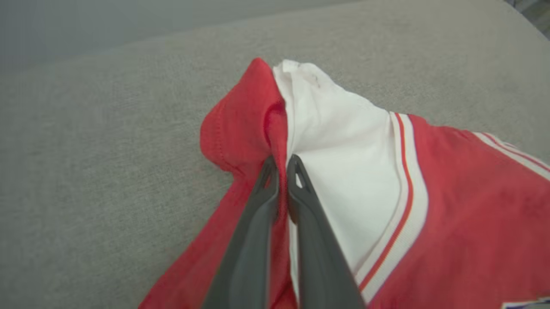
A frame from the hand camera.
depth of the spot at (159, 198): 5.8 in
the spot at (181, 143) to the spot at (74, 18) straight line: 13.7 in
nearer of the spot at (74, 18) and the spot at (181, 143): the spot at (181, 143)
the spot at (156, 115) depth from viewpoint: 6.7 in
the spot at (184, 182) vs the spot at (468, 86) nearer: the spot at (184, 182)
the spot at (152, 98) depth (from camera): 7.0 in
